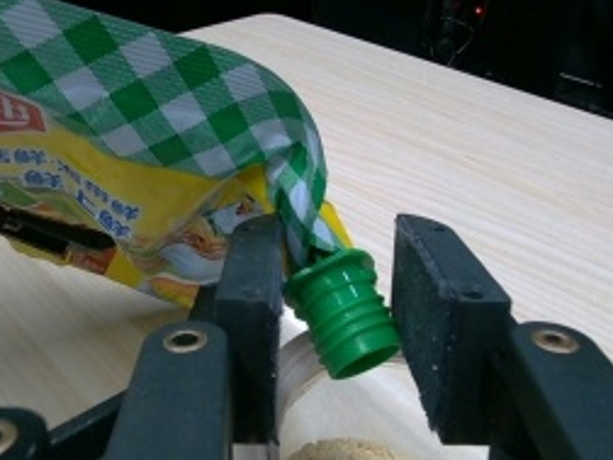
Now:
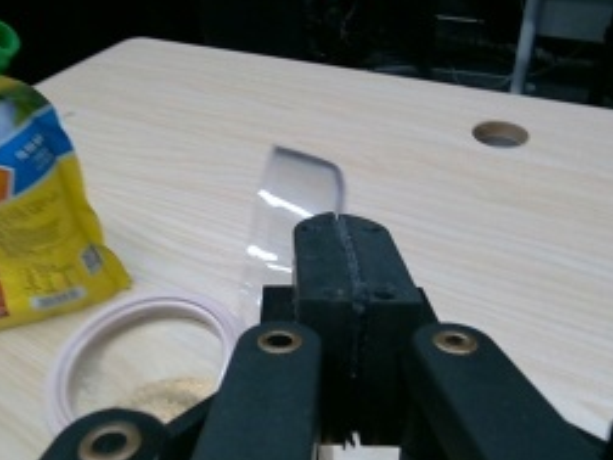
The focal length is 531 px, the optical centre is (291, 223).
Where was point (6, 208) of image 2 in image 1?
hidden
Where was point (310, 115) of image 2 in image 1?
[479, 131]
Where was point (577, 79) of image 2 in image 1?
out of view
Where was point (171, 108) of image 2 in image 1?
[314, 90]
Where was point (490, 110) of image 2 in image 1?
out of view
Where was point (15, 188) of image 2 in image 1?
hidden
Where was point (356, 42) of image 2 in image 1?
hidden
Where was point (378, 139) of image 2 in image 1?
[569, 176]
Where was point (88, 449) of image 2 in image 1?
on the gripper
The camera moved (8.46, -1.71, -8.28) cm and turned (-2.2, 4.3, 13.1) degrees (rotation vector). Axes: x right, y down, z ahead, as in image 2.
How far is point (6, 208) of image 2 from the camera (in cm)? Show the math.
Match in image 1: hidden, so can't triangulate
Depth ≈ 29.4 cm
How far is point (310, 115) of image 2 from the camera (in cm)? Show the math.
Match in image 1: (479, 131)
Lens distortion: small
Without the rotation = (479, 131) rotated by (2.2, -4.3, -13.1) degrees = (410, 77)
Disparity in x = 410 − 310 = 100 px
Pixels from centre = 410 − 291 = 119 px
Depth = (focal length × move right − pixels from centre × move ahead) ÷ disparity = (531 × 8.46 − 119 × (-8.28)) ÷ 100 = (4492.26 − (-985.32)) ÷ 100 = 5477.58 ÷ 100 = 54.8 cm
